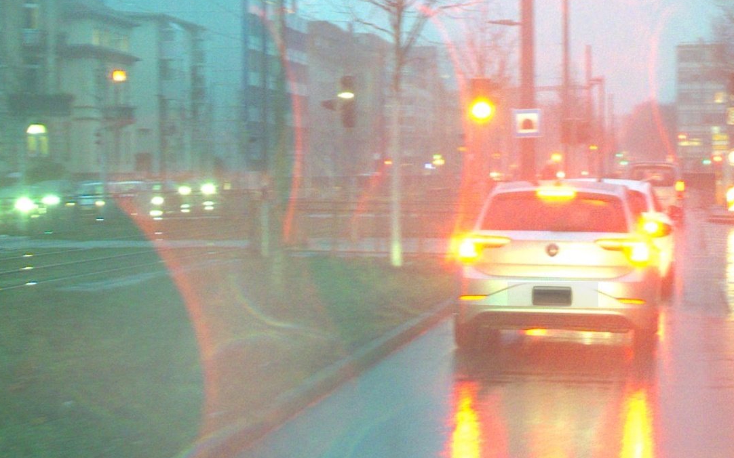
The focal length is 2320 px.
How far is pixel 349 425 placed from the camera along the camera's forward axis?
44.8 ft

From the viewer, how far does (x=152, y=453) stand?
1170cm

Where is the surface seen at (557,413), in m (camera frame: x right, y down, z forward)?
(1.55, 1.49, 18.91)

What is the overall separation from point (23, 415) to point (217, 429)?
3.77ft

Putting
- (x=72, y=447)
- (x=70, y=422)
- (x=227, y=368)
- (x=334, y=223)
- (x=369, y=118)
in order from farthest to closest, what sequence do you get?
(x=369, y=118) > (x=334, y=223) > (x=227, y=368) > (x=70, y=422) > (x=72, y=447)

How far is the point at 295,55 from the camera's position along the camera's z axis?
22798 millimetres

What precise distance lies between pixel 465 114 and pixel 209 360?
33031 mm

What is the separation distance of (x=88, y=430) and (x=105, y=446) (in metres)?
0.60

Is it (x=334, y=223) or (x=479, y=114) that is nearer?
(x=334, y=223)

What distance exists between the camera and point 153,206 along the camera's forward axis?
251 ft

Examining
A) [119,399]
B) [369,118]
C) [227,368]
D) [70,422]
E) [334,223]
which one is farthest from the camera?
[369,118]

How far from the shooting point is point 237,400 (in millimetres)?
13922

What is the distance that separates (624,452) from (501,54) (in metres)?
31.2

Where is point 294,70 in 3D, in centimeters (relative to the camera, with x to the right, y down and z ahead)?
(-72, -155, 2279)

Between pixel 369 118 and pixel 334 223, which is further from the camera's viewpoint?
pixel 369 118

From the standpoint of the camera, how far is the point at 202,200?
77.1 m

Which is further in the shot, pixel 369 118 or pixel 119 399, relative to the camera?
pixel 369 118

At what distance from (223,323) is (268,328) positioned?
92 cm

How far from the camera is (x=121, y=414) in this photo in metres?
13.3

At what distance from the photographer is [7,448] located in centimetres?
1164

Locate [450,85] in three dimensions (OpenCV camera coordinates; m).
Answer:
(1.77, -3.05, 49.53)

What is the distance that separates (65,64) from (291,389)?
46.9 m

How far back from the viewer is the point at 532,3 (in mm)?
49370
